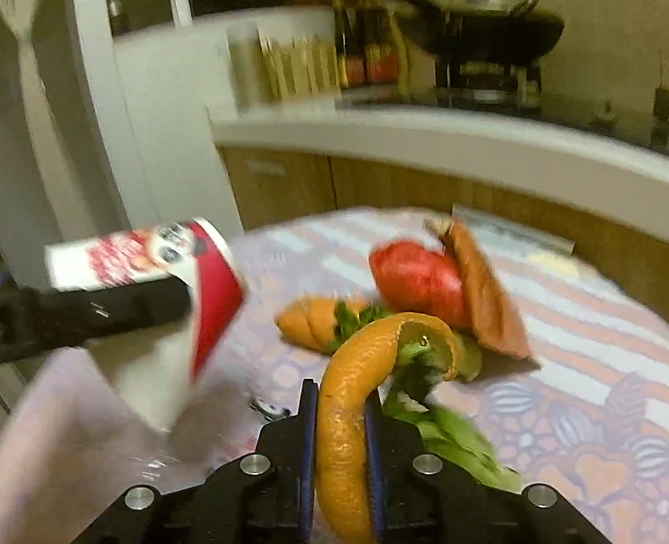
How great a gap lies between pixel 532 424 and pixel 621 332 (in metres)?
0.109

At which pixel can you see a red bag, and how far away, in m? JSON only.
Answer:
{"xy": [417, 282], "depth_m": 0.215}

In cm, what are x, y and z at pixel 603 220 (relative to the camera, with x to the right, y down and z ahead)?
(23.5, -5.1, 26.5)

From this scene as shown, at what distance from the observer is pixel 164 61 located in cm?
64.7

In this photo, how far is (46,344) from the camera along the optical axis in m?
0.083

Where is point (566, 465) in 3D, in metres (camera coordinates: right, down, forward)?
(0.123, 0.100, 0.150)

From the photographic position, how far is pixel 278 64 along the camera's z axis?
29.37 inches

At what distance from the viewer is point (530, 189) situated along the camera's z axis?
0.306 metres

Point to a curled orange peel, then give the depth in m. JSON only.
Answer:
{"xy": [352, 425], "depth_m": 0.093}

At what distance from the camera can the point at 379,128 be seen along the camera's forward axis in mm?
421

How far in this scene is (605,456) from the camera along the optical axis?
0.472 ft

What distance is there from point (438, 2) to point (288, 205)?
442 mm

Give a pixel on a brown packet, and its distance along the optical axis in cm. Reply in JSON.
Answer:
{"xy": [484, 296], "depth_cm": 19.9}

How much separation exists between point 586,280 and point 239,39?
0.762 m

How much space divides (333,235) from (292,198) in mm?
300

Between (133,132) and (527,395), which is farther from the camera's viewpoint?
(133,132)

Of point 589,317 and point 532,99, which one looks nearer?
point 589,317

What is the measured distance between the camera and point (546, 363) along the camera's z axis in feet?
0.693

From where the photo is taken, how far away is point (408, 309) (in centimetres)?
22.4

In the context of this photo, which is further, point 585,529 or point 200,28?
point 200,28
